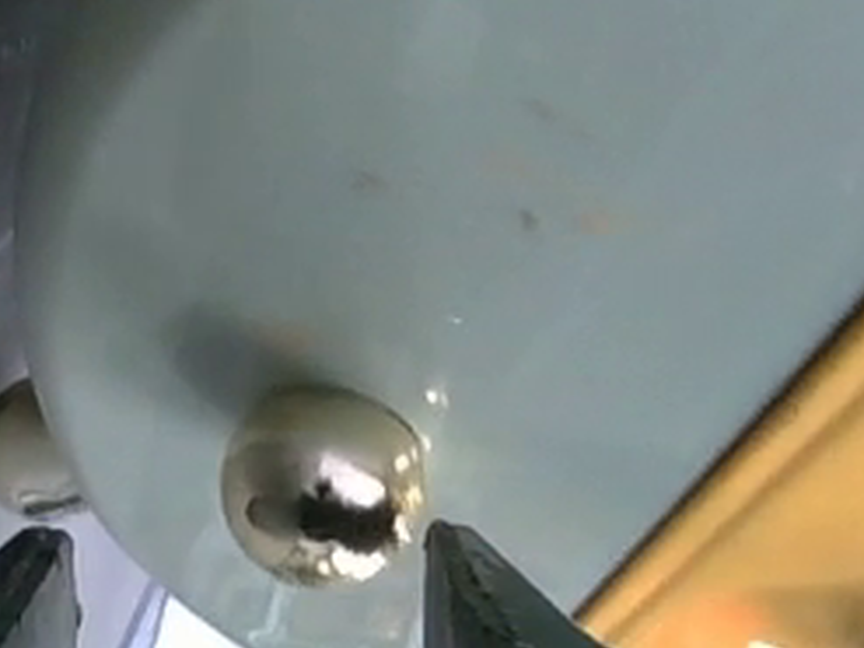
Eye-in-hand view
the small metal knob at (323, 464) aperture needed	22mm
